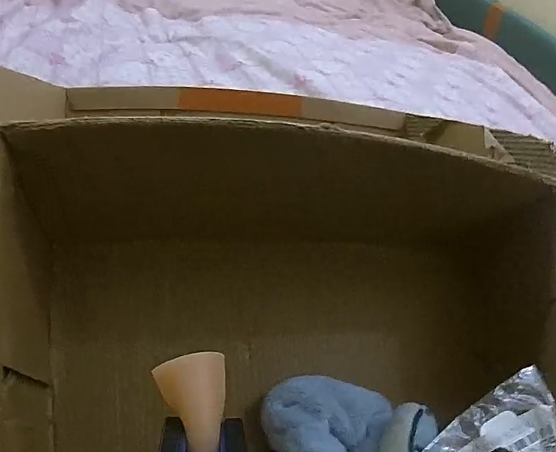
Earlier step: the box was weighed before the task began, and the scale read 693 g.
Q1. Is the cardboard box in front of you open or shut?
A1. The cardboard box is open.

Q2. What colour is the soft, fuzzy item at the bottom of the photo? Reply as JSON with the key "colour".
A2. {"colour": "blue-grey"}

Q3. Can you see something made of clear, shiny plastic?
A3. Yes, there is a clear, shiny plastic wrapper or bag at the lower right.

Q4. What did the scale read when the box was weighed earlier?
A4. 693 g

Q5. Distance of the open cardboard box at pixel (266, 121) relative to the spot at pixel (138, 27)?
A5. ~0.624m

